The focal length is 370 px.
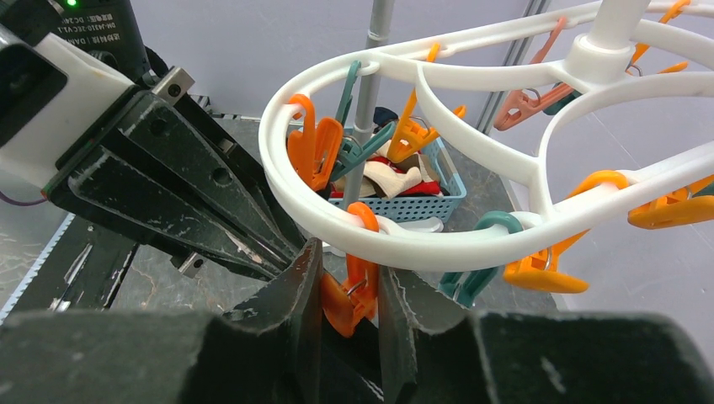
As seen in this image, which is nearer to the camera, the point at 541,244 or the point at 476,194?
the point at 541,244

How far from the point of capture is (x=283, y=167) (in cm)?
12.5

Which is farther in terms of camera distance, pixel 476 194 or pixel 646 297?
pixel 476 194

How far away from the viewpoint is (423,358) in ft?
0.166

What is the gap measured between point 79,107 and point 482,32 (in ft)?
0.647

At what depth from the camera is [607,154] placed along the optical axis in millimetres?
575

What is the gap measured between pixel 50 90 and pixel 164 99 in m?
0.041

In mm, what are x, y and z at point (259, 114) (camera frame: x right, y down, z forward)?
(-250, -233, 951)

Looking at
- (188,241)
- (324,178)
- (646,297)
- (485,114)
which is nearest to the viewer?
(188,241)

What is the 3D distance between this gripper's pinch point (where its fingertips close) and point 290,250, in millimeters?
40

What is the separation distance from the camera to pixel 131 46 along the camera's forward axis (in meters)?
0.200

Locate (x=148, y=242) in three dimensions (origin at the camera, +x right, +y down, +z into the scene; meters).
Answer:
(-0.106, 0.020, 0.186)

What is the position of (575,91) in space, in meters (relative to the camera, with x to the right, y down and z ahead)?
(0.106, -0.054, 0.173)

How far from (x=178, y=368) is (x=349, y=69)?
0.163 m

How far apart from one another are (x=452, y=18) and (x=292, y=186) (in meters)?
0.811

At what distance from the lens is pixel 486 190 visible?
0.798 metres

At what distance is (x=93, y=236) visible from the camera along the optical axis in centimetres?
59.1

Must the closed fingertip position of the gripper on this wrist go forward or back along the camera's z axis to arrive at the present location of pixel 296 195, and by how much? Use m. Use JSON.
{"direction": "back", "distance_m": 0.035}

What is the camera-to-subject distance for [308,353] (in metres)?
0.088

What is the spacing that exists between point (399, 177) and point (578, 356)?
1.972ft

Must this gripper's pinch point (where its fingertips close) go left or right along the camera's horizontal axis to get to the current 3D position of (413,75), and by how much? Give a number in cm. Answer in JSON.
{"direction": "right", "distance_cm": 2.9}

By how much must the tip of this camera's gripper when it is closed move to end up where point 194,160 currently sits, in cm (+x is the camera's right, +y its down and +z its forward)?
(-7.0, -3.6, 1.1)

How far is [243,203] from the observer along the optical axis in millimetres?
170

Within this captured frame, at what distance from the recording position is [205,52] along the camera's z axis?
831 millimetres

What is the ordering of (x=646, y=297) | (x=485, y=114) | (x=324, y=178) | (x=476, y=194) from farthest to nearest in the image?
(x=485, y=114)
(x=476, y=194)
(x=646, y=297)
(x=324, y=178)

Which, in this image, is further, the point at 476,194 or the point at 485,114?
the point at 485,114

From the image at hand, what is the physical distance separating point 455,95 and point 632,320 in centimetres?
97.0
